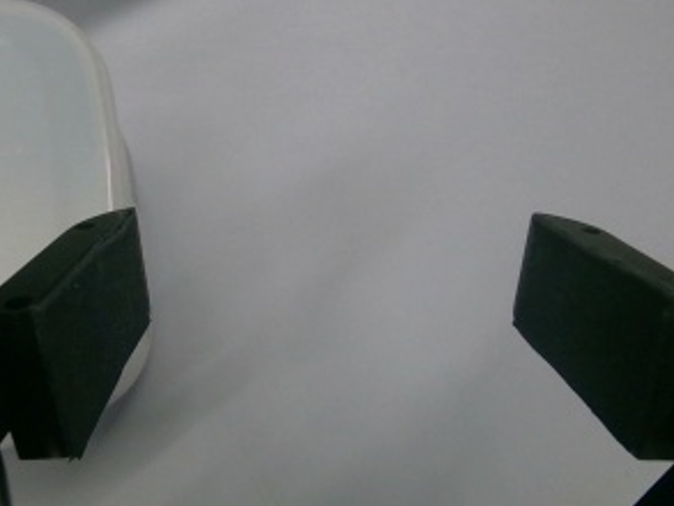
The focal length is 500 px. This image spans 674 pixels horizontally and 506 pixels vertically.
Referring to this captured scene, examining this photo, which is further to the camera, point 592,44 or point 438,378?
point 592,44

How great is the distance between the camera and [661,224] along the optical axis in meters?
0.22

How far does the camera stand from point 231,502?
0.16m

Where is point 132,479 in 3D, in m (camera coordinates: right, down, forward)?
(-0.065, 0.072, 0.153)

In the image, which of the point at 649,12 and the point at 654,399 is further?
the point at 649,12

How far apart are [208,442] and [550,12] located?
9.39 inches

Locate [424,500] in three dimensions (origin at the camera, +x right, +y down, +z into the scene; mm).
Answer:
(29, 82, 167)

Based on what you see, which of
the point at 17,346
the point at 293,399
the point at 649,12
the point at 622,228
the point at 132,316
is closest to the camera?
the point at 17,346

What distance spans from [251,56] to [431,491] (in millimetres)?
179

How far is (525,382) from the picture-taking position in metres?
0.18

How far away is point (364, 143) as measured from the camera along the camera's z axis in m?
0.20

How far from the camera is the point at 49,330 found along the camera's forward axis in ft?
0.22

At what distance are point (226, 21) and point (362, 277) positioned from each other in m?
0.12

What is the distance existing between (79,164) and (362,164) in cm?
11.1

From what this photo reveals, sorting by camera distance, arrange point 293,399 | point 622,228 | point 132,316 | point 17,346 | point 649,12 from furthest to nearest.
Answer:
point 649,12 → point 622,228 → point 293,399 → point 132,316 → point 17,346

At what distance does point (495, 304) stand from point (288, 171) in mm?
94

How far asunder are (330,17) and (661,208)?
0.16 meters

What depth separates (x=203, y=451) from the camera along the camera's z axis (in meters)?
0.16

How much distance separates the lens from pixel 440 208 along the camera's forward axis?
20.1 cm

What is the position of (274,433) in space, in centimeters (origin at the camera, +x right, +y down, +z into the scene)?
(-2.1, 6.0, 16.5)

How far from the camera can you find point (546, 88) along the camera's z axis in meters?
0.23

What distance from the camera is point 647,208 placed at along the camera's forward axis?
0.714 ft

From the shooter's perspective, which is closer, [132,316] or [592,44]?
[132,316]
